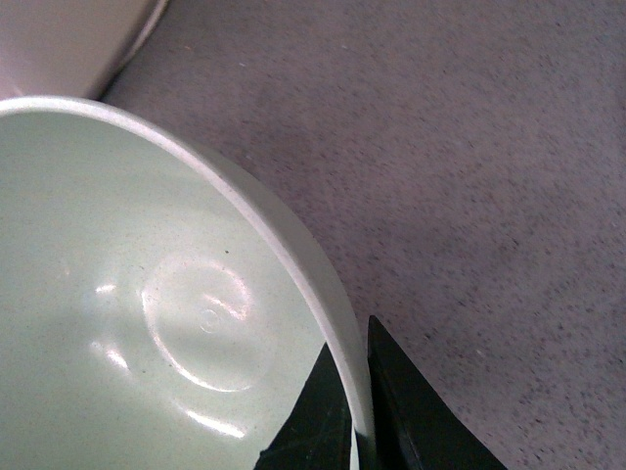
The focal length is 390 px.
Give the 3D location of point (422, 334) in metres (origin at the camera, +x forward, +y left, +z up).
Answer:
(0.245, -0.068, -0.060)

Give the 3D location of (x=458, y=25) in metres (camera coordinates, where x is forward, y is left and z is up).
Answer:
(0.324, -0.122, 0.180)

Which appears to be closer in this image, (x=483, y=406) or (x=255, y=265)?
(x=255, y=265)

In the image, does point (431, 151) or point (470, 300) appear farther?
point (431, 151)

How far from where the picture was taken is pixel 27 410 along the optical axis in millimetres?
140

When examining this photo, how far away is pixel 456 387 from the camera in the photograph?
9.11 inches

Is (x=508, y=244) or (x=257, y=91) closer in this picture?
(x=508, y=244)

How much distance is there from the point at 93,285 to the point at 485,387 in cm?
21.5

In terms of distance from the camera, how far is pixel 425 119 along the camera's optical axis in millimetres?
298

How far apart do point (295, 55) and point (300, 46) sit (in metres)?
0.011

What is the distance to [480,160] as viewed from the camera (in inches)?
11.00

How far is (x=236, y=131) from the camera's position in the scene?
0.324 m

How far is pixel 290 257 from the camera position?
0.229ft

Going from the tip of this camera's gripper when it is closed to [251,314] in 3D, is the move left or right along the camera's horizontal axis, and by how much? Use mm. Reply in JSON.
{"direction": "left", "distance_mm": 30}

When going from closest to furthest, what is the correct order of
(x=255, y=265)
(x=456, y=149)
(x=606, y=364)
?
(x=255, y=265), (x=606, y=364), (x=456, y=149)

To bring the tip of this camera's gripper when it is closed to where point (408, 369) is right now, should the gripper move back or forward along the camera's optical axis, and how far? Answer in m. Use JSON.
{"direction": "back", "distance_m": 0.022}

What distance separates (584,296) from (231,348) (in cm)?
21.8

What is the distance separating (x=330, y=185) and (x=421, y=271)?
92mm

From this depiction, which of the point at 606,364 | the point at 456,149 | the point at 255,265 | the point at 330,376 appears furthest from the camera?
the point at 456,149

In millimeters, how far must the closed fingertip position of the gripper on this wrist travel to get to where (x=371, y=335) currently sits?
11

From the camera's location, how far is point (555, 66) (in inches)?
11.64

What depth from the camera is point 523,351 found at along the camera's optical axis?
0.762ft

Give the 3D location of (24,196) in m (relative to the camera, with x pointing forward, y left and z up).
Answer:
(0.121, 0.091, 0.014)

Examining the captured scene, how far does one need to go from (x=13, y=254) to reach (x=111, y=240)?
3.1 centimetres

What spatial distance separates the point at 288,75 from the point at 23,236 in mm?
259

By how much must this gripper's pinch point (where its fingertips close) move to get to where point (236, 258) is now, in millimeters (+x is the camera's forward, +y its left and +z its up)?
(33, 34, 16)

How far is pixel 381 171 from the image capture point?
28.9cm
